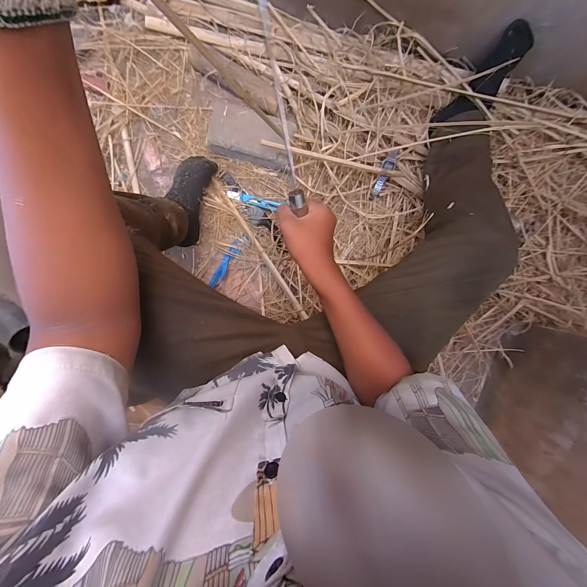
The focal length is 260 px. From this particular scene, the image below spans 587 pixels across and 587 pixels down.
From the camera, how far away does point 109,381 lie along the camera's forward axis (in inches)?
8.62

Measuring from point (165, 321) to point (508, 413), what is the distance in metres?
0.803

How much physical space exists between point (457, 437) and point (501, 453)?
3.5cm

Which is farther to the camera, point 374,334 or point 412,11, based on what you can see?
point 412,11

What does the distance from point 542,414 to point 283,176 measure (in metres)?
0.825

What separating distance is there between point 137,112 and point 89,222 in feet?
2.141

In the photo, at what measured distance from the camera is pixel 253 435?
0.749 ft

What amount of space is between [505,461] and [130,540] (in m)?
0.291

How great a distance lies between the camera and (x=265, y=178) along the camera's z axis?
2.269 feet

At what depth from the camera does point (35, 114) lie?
5.90 inches

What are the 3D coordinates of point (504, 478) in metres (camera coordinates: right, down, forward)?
(0.162, 0.142, 0.202)

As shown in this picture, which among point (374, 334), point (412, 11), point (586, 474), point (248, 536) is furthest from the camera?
point (412, 11)

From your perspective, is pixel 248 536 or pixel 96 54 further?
pixel 96 54

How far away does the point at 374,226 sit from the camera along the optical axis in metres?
0.697

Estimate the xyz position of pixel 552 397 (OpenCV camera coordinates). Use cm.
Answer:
(56.0, 22.5, 57.3)

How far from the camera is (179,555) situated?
153 millimetres

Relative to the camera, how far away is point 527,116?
62.9cm

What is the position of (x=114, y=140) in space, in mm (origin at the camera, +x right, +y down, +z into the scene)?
(-454, -388, 669)

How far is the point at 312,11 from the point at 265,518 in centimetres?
88.8

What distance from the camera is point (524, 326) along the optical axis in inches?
26.36

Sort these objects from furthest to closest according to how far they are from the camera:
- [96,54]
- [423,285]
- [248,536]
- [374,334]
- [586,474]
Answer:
[96,54] > [586,474] > [423,285] > [374,334] > [248,536]

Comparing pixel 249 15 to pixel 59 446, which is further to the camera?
pixel 249 15

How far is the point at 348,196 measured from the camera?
0.682 metres
